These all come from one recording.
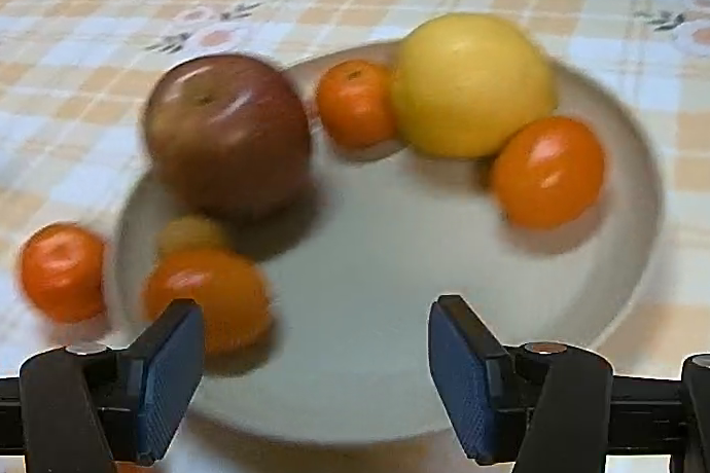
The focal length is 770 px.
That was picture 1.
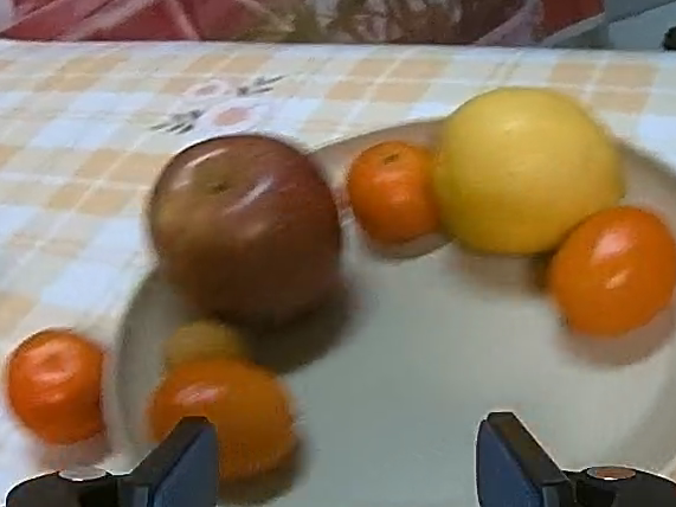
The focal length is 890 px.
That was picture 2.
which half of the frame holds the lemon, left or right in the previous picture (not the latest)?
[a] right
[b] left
a

